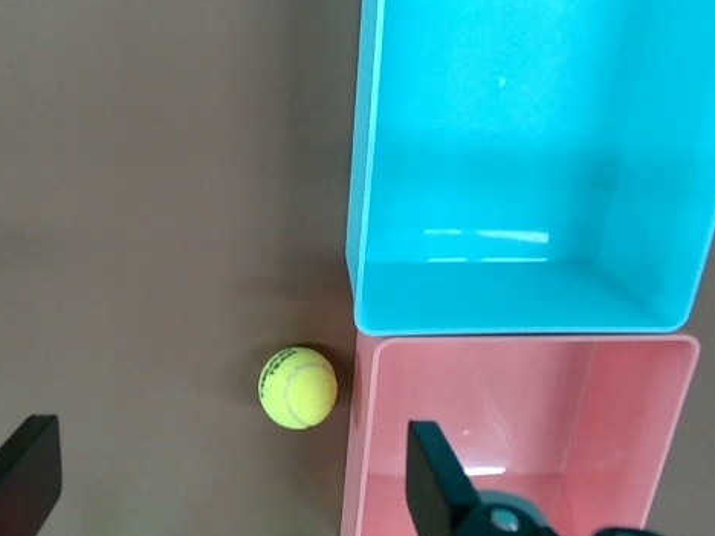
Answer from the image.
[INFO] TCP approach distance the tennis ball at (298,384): 12.3 inches.
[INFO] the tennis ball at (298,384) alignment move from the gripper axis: Right by 1.2 inches; down by 4.5 inches.
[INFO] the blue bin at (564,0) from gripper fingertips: 16.5 inches.
